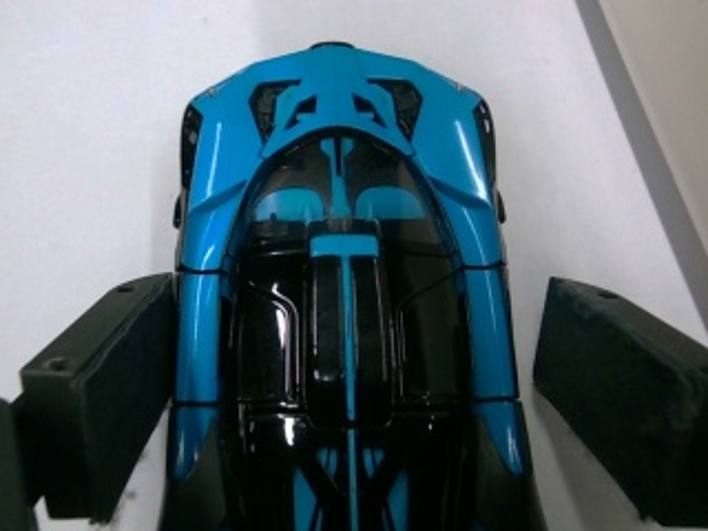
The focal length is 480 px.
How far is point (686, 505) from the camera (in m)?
0.06
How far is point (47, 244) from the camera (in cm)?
12.2
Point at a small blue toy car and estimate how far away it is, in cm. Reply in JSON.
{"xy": [346, 425], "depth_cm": 7.0}
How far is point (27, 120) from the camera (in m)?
0.13
